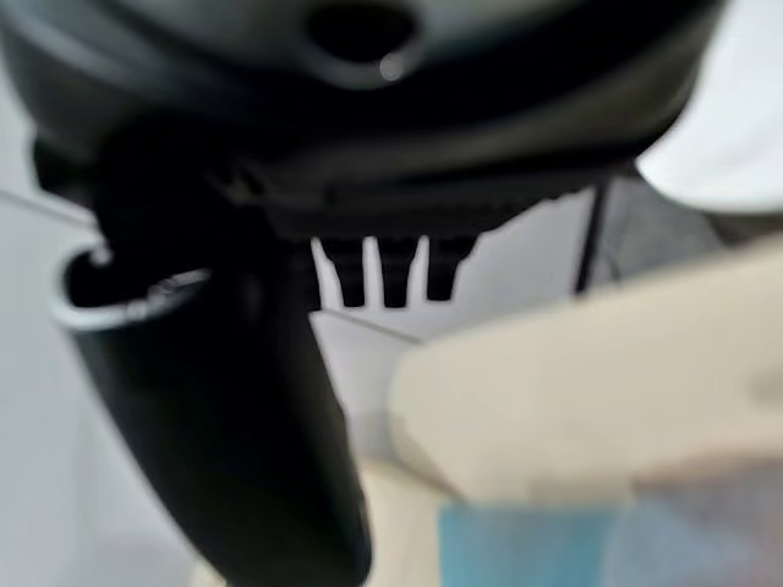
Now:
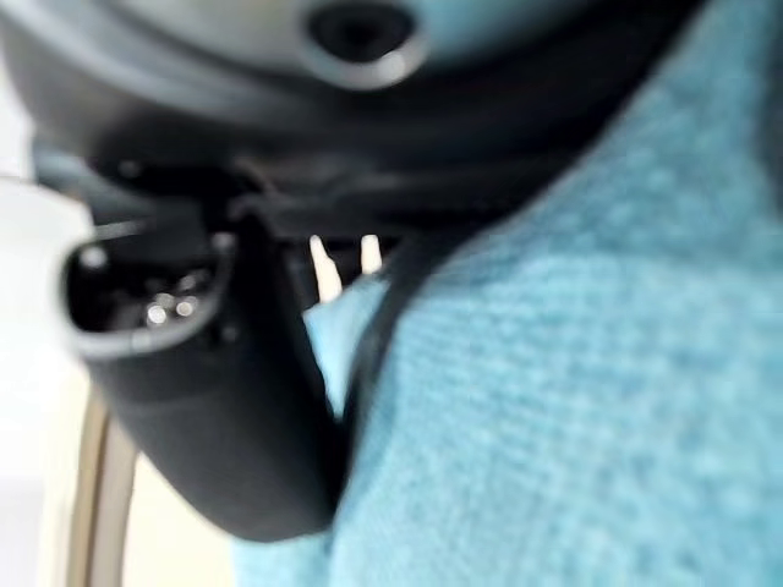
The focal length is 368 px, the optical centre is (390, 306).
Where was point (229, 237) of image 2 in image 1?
moved
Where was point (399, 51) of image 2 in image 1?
moved
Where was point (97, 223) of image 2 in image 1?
on the gripper
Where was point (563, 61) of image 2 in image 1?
moved
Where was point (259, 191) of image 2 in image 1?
on the gripper
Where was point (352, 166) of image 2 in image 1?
on the gripper
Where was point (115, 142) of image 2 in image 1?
on the gripper
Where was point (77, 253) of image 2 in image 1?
on the gripper
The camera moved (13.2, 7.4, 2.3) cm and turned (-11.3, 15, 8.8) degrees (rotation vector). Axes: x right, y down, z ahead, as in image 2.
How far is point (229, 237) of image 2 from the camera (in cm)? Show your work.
In image 1: it moved, so can't triangulate
Estimated depth ≈ 6.2 cm
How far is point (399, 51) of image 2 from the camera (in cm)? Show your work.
In image 1: it moved, so can't triangulate
Estimated depth ≈ 3.9 cm
